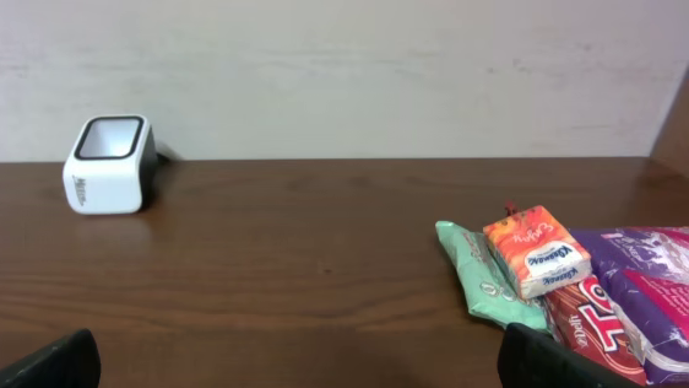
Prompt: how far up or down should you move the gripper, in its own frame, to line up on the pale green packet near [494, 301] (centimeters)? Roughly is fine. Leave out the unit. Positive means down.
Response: 12

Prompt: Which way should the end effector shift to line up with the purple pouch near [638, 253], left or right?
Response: right

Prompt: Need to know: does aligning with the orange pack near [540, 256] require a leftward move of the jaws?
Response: nope

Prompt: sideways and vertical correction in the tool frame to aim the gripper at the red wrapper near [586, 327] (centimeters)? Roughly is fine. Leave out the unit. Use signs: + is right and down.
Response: (21, 11)

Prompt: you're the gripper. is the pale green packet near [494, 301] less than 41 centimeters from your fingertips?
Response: yep

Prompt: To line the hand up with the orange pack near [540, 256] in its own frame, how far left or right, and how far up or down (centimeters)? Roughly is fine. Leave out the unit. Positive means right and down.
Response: (19, 8)

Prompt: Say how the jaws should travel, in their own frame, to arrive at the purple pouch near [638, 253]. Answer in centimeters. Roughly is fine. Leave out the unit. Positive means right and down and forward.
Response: (27, 8, 21)

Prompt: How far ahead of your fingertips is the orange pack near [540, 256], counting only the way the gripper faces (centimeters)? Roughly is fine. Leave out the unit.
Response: 20

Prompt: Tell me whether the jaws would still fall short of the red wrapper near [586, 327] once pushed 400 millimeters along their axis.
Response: nope

